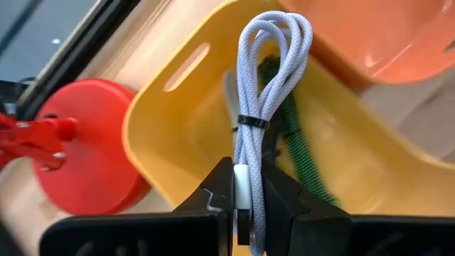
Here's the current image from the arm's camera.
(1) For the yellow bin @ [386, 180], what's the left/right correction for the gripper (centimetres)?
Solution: My estimate is 12 cm right.
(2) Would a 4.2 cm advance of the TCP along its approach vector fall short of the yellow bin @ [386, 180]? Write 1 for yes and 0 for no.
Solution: 1
